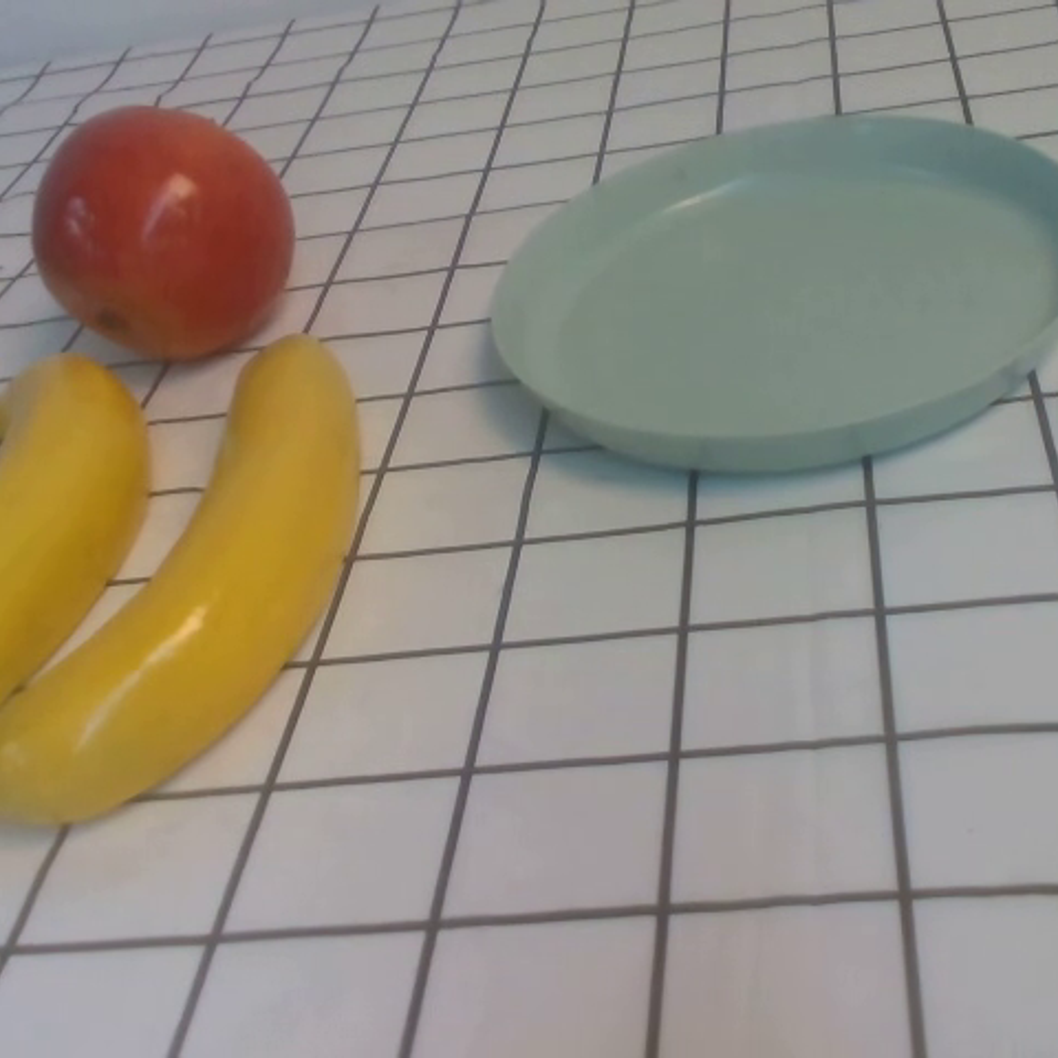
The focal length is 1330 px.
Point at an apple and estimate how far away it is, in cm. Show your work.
Position in the image: (162, 219)
Endpoints: (106, 337), (219, 127)
Size in the image = sqrt((219 - 106)^2 + (337 - 127)^2) = 238 px
Real size: about 9.0 cm
Depth = focal length * real size / size in the image = 1330 * 9.0 / 238 = 50.3 cm
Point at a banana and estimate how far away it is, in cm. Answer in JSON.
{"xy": [181, 662], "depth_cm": 34.0}
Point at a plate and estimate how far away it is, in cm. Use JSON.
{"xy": [814, 292], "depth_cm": 48.6}
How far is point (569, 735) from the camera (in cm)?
34.1
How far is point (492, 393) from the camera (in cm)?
47.7
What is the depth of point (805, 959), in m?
0.279
